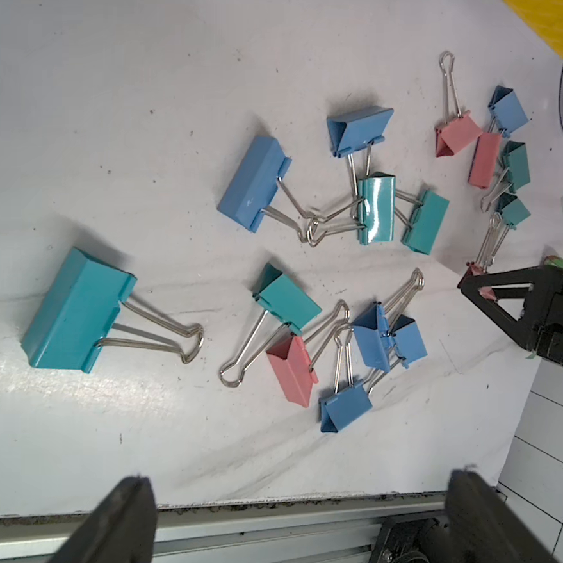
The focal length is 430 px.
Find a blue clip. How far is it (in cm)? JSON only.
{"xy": [264, 163], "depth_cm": 26.0}
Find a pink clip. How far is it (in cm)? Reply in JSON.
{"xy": [286, 355], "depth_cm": 30.8}
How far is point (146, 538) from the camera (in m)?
0.087
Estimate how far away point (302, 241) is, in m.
0.312
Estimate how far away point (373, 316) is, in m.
0.387
